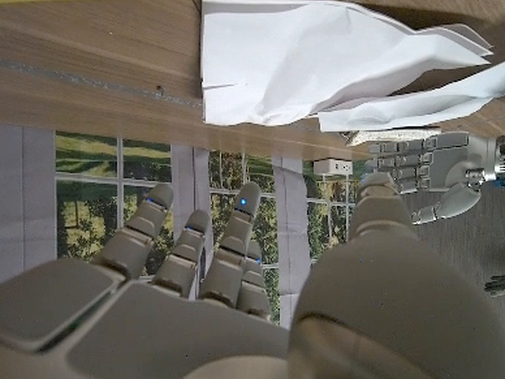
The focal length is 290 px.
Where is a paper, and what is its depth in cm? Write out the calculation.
Position in the image: (301, 56)
Endpoints: (202, 61), (486, 61)
Span in the image = 486 − 202 = 284 px
True span ≈ 28.1 cm
Depth = focal length × true span / span in the image = 290 × 28.1 / 284 = 28.7 cm
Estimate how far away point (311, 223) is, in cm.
102.2
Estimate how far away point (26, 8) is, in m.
0.229
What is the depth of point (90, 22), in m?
0.250
